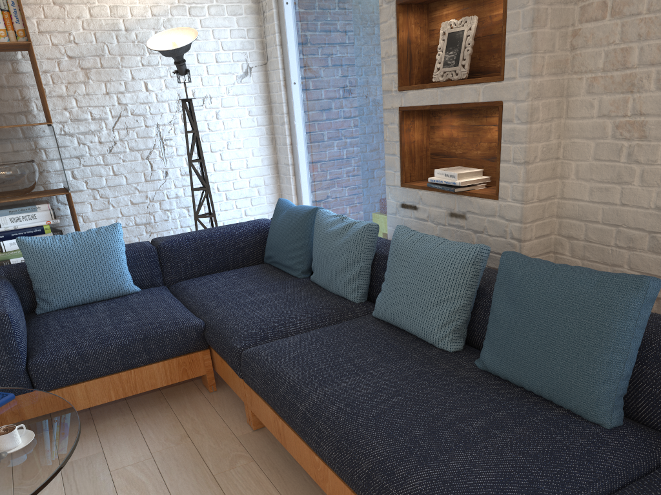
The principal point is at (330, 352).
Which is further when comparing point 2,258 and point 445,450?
point 2,258

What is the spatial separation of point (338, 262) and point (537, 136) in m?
1.04

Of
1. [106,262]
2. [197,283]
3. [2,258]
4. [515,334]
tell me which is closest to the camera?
[515,334]

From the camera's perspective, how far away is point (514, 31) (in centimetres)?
201

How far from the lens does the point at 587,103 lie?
203cm

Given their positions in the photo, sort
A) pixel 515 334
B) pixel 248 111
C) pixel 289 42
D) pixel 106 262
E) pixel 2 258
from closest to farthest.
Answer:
pixel 515 334
pixel 106 262
pixel 2 258
pixel 289 42
pixel 248 111

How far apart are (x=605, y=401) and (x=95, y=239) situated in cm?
259

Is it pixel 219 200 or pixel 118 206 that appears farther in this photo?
pixel 219 200

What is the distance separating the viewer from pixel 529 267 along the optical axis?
5.81 ft

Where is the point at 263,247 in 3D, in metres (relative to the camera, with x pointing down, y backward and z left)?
(-0.67, -3.58, 0.43)

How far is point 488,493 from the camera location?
4.45 ft

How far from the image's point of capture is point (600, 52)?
1934 mm

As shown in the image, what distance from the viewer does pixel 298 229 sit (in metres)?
3.14

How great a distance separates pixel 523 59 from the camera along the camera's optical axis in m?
2.01

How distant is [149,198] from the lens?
4.13 metres

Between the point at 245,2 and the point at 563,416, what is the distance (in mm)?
3819

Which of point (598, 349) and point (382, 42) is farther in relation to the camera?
point (382, 42)

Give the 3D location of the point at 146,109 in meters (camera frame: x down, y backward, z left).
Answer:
(-1.70, -3.93, 1.28)

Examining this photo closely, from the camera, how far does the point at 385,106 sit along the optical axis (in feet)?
9.15

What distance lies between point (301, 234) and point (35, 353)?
4.81ft

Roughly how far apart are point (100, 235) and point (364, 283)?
1.46 metres

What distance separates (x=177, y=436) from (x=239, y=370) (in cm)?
42

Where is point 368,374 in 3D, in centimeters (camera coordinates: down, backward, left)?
(8, -197, -13)
